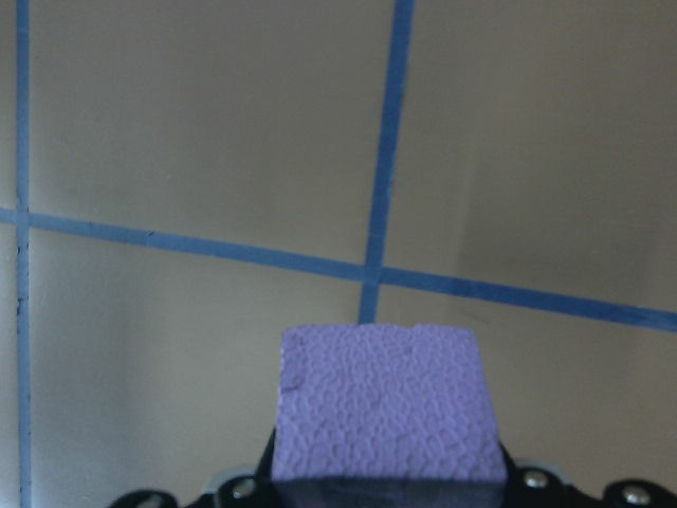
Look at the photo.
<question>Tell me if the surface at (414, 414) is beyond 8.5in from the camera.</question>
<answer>No.</answer>
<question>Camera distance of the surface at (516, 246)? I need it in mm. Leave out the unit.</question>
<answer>255</answer>
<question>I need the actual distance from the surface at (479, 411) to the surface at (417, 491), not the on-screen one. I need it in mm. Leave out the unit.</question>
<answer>25</answer>
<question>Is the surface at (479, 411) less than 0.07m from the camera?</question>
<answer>No.</answer>
